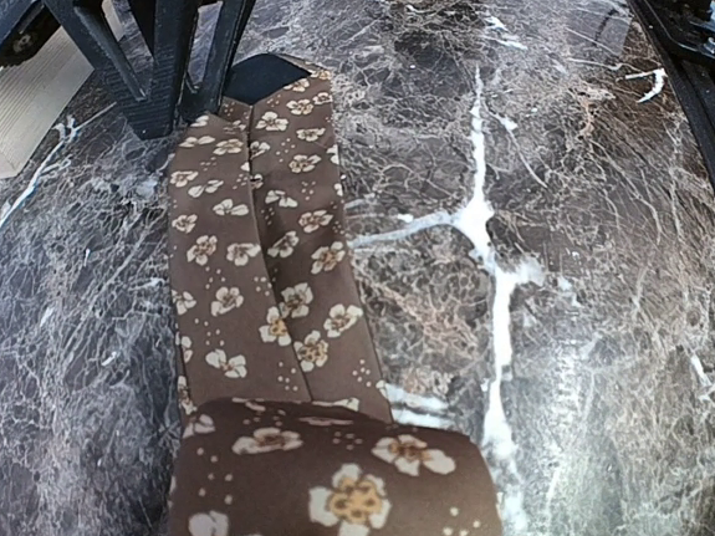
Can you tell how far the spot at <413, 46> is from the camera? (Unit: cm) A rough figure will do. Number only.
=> 21
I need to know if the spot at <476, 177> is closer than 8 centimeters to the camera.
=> no
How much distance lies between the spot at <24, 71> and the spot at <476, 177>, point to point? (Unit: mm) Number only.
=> 250
